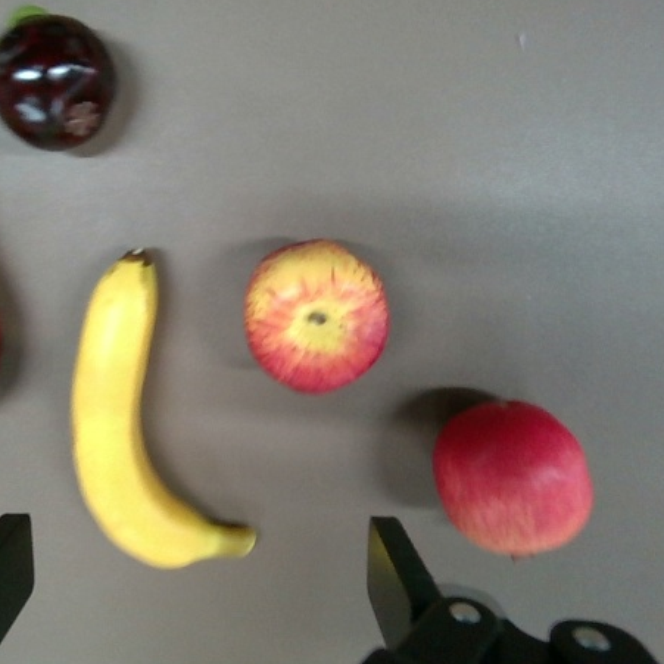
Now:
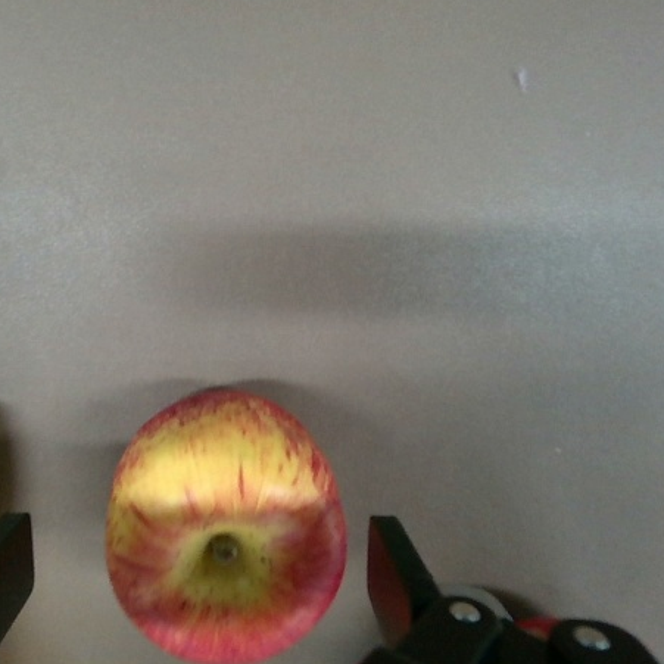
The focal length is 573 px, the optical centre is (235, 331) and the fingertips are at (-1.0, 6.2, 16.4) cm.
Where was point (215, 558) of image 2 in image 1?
[313, 324]
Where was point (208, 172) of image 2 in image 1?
[307, 99]
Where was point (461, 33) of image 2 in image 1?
[483, 7]
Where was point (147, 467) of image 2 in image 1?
[277, 269]
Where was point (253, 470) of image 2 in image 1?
[340, 270]
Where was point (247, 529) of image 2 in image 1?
[334, 305]
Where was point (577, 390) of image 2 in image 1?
[544, 257]
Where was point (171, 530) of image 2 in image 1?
[291, 302]
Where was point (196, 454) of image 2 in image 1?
[307, 261]
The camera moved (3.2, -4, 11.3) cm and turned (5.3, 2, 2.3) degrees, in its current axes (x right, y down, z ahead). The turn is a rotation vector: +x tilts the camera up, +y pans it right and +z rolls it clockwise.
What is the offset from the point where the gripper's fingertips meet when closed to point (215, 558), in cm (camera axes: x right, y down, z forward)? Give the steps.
Same point in image 1: (313, 324)
Lens distortion: small
Without the rotation = (313, 324) rotated by (-5.3, -2, -2.3) degrees = (294, 374)
Parallax in y = 374 - 558 = -184 px
Pixels from centre = 374 - 331 = 43 px
Depth = (focal length · move down - pixels from centre · move ahead) / parallax = (573 · (-4) - 43 · 11.3) / (-184) = (-2292 - 485.9) / (-184) = -2777.9 / (-184) = 15.1 cm
Right of the camera = (x - centre x) · depth / focal length = (215 - 235) · 15.1 / 573 = -0.5 cm
Down from the camera = (y - centre y) · depth / focal length = (558 - 331) · 15.1 / 573 = 6.0 cm
From the fingertips = (right, down, depth) - fingertips = (-0.5, 6.0, 15.1) - (-1.0, 6.2, 16.4) = (0.5, -0.2, -1.3) cm
Would closing now pinch that exact spot? yes
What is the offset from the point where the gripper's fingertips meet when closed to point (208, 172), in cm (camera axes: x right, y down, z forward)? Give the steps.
Same point in image 1: (307, 99)
Lens distortion: small
Without the rotation = (307, 99) rotated by (-5.3, -2, -2.3) degrees = (277, 157)
Parallax in x = 277 - 208 = 69 px
Pixels from centre = 277 - 235 = 42 px
Depth = (focal length · move right - pixels from centre · move ahead) / parallax = (573 · 3.2 - 42 · 11.3) / 69 = (1833.6 - 474.6) / 69 = 1359 / 69 = 19.7 cm
Right of the camera = (x - centre x) · depth / focal length = (208 - 235) · 19.7 / 573 = -0.9 cm
Down from the camera = (y - centre y) · depth / focal length = (172 - 331) · 19.7 / 573 = -5.5 cm
From the fingertips = (right, down, depth) - fingertips = (-0.9, -5.5, 19.7) - (-1.0, 6.2, 16.4) = (0.1, -11.7, 3.3) cm
Would closing now pinch that exact spot? no
